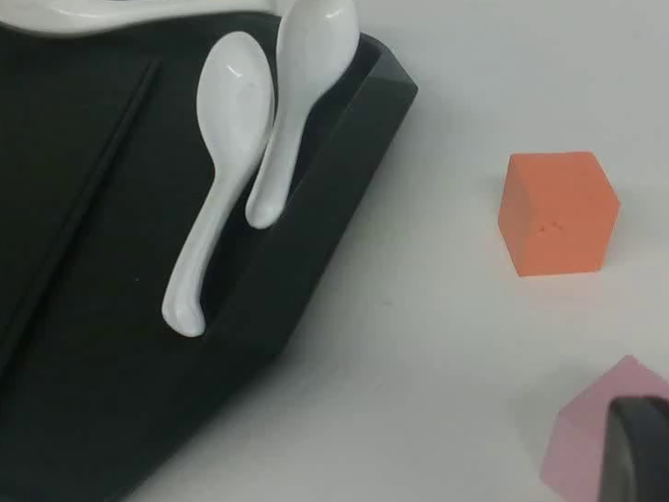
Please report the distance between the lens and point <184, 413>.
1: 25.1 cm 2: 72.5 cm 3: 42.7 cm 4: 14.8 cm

1

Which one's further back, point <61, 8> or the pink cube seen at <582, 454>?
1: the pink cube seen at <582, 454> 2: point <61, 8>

2

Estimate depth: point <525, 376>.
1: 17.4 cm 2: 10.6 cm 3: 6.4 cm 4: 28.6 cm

4

